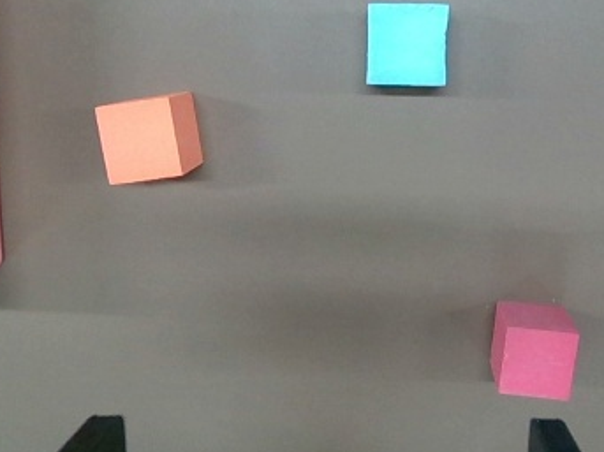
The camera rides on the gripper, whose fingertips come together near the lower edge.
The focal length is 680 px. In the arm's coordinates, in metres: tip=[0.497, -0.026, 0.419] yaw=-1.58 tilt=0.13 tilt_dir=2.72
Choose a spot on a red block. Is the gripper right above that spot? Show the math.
Red block: pixel (534, 335)
Going straight down, the gripper lands at: (387, 145)
Offset right in the image: about 0.116 m
Offset up in the image: about -0.146 m
Image right, in the arm's axes = (cos(yaw), sin(yaw)) = (cos(-1.58), sin(-1.58)) = (-0.009, -1.000)
Image up, in the arm's axes = (-sin(yaw), cos(yaw)) = (1.000, -0.009)
Move = offset right * image right + offset up * image up = 0.116 * (-0.009, -1.000) + (-0.146) * (1.000, -0.009) = (-0.147, -0.115) m
Goal = tip + move = (0.497, -0.026) + (-0.147, -0.115) = (0.350, -0.141) m
Length of the move = sqrt((-0.147)^2 + (-0.115)^2) = 0.187 m
Lined up (within 0.02 m)? 0.187 >= 0.02, so no
